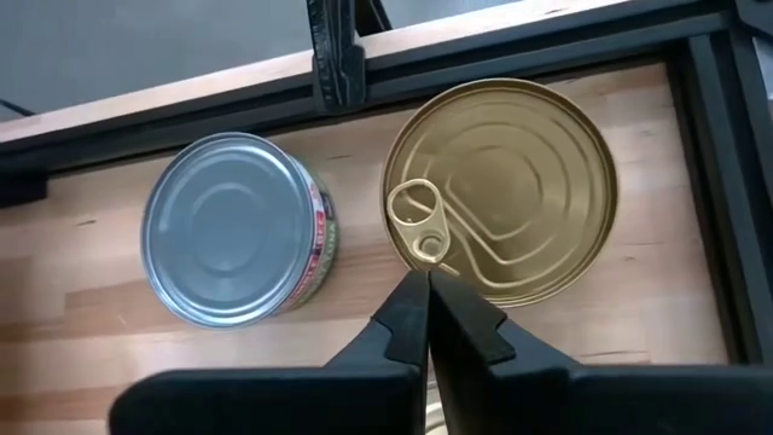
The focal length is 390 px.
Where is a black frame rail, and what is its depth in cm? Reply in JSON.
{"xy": [713, 156], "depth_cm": 14.6}
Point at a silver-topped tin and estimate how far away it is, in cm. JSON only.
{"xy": [234, 230], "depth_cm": 17.1}
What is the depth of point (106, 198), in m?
0.230
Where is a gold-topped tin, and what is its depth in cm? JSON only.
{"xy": [501, 187], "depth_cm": 15.1}
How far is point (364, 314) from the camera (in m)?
0.188
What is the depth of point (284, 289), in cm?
16.3
